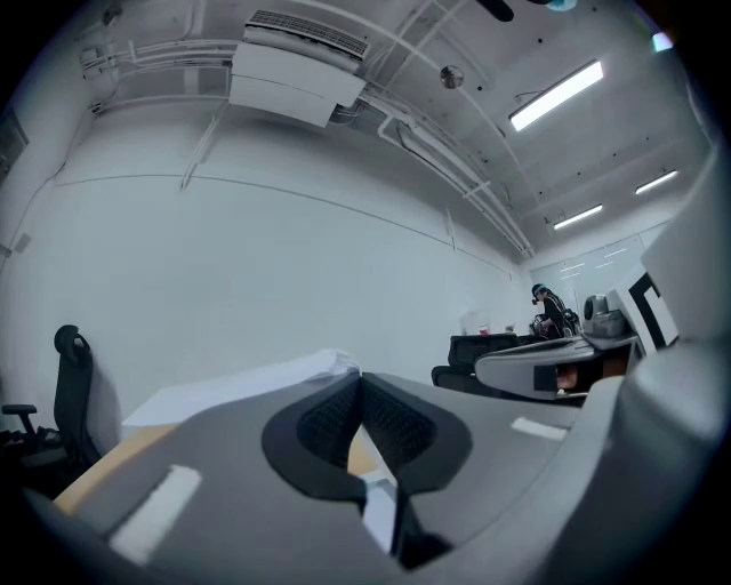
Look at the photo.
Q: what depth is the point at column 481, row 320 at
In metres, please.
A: roughly 1.53 m
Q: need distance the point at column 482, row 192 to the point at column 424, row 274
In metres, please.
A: roughly 1.58 m
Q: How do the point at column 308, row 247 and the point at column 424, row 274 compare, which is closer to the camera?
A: the point at column 308, row 247
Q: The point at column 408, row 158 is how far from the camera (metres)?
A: roughly 2.04 m
